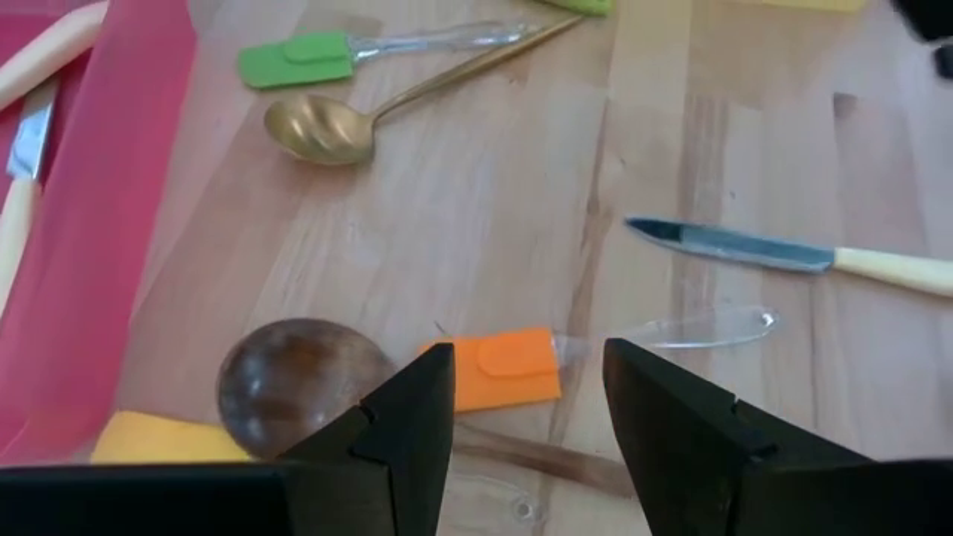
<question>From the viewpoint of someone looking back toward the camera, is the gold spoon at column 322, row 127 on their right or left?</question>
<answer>Right</answer>
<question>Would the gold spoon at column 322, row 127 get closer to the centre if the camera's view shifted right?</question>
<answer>No</answer>
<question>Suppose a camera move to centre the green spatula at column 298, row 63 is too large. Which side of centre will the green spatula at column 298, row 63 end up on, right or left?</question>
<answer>Right</answer>
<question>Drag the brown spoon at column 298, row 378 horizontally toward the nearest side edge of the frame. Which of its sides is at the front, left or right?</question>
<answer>Left</answer>
